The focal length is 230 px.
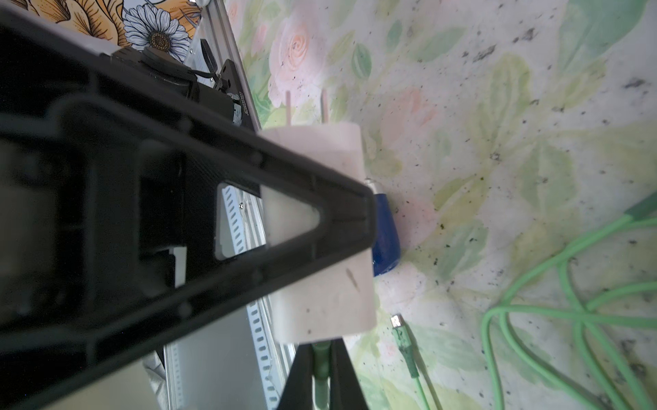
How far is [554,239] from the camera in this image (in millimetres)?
124

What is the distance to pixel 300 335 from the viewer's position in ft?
0.227

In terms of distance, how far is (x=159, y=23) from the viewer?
0.482 meters

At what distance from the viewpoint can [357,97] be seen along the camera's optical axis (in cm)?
21.1

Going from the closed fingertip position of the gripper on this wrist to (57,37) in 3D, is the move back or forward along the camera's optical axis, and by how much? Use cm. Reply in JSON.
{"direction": "back", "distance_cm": 4.6}

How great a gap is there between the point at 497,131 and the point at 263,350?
314mm

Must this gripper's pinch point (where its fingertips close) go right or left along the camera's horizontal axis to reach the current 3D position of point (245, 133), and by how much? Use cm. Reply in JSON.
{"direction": "left", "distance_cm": 2.1}

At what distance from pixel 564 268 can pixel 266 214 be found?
0.155 m

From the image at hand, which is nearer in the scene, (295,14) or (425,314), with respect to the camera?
(425,314)

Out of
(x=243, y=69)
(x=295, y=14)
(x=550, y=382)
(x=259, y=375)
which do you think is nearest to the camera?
(x=550, y=382)

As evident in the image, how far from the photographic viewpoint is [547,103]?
0.414 feet

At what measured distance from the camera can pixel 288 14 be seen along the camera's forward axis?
28.2 centimetres

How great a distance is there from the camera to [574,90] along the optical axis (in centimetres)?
12.0

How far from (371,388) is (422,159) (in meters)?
0.184

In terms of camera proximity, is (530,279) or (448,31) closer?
(530,279)

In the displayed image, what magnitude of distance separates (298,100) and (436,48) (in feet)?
0.490

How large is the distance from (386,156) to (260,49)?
0.259 m

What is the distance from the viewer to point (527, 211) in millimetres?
131

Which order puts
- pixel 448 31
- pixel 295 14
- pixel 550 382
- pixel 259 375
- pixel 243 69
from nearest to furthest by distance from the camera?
pixel 550 382, pixel 448 31, pixel 295 14, pixel 259 375, pixel 243 69

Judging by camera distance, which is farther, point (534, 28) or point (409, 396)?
point (409, 396)

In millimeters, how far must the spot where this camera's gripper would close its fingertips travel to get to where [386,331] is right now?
115

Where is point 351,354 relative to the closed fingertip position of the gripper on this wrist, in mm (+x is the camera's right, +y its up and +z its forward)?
(26, -71, 118)

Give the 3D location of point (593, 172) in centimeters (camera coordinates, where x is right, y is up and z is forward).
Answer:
(13.5, 2.0, 11.5)

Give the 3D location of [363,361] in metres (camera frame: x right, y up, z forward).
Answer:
(0.037, -0.122, 0.205)

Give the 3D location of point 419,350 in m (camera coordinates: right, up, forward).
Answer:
(0.072, -0.095, 0.172)

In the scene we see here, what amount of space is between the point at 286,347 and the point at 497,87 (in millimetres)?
292

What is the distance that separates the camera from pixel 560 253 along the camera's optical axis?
0.397ft
